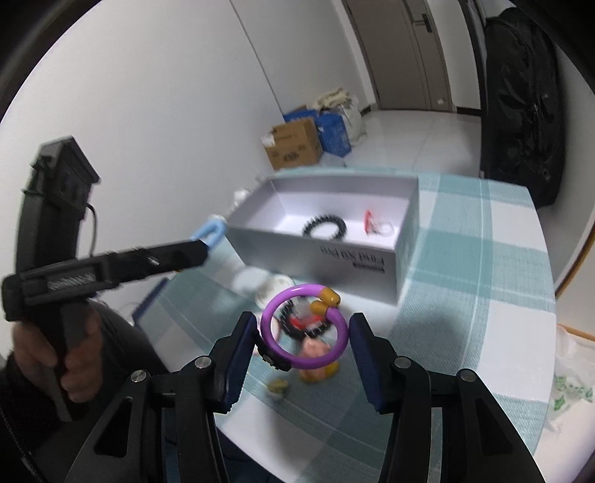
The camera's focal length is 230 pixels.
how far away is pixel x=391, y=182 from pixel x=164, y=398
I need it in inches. My estimate is 8.8 inches.
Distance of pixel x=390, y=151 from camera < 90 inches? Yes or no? yes
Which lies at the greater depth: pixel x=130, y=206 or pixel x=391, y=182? Pixel x=130, y=206, I'd say.
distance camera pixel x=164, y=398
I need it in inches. 2.3 inches.
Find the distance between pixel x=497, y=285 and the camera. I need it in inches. Its depth is about 5.6 inches.
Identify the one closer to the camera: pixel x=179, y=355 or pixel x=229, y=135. I'd say pixel x=179, y=355.
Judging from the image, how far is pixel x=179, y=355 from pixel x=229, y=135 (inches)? That's roughly 43.9 inches.
